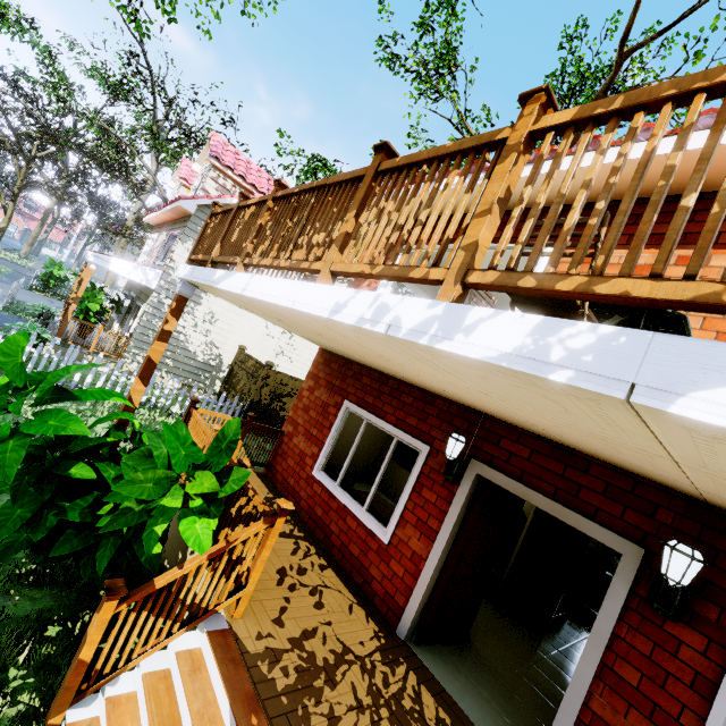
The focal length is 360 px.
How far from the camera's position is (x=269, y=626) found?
3.52m

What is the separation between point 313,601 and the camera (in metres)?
4.17

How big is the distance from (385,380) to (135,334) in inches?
416

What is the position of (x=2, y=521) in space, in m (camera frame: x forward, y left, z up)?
(2.93, 2.90, -1.28)

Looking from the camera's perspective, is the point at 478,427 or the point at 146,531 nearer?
the point at 146,531

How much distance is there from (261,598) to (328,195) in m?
4.03

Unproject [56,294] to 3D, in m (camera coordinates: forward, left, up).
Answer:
(23.91, 20.21, 4.52)

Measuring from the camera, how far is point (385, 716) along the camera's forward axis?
10.3ft

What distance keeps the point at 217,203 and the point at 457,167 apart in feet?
15.4

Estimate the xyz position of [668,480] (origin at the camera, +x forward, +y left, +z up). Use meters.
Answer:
(2.56, -2.16, -0.83)

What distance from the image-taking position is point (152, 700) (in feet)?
9.12

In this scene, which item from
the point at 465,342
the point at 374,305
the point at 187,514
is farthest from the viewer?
the point at 187,514

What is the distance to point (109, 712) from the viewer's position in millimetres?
2717

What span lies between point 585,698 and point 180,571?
3.51 meters

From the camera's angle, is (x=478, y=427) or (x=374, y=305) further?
(x=478, y=427)

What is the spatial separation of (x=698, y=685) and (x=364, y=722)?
2516 millimetres

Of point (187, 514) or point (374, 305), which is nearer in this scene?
point (374, 305)

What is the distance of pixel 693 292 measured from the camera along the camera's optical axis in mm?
1008

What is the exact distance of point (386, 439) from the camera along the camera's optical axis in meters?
9.27

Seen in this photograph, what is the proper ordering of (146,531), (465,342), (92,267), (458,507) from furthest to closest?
(92,267) > (458,507) > (146,531) > (465,342)

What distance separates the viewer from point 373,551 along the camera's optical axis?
4.92 m

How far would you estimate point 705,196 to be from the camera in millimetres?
3658

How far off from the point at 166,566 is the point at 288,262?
4239 millimetres
